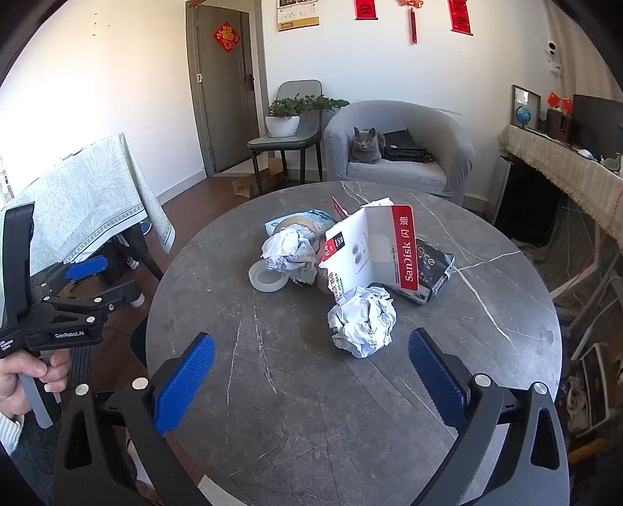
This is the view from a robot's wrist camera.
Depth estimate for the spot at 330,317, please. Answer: 7.0 inches
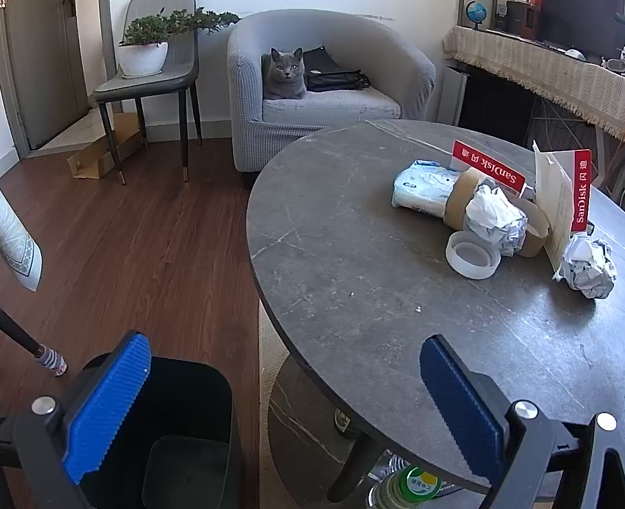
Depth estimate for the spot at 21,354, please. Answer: 24.3 inches
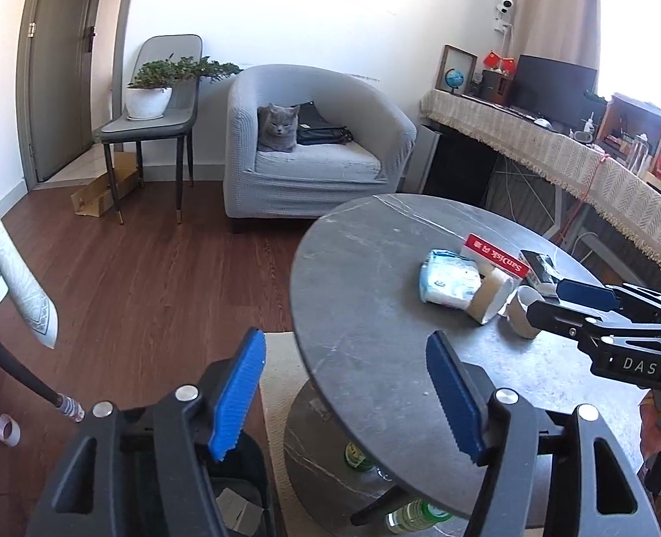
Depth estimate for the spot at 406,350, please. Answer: 8.5 inches
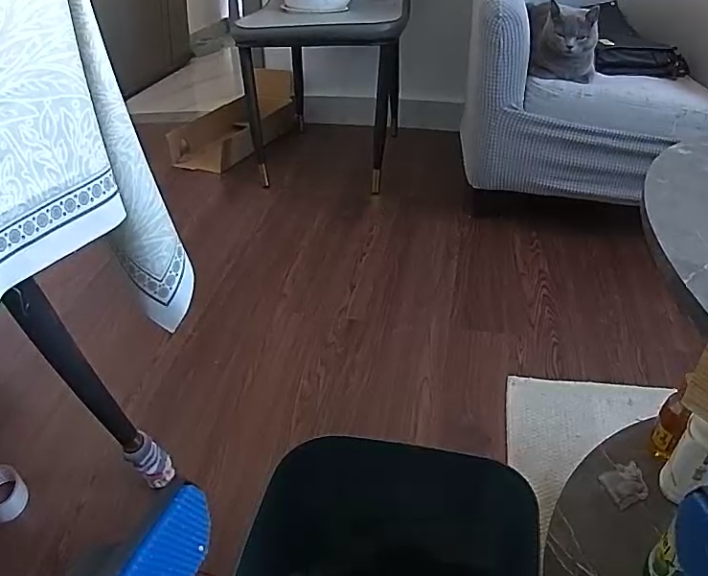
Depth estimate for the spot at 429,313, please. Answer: 42.4 inches
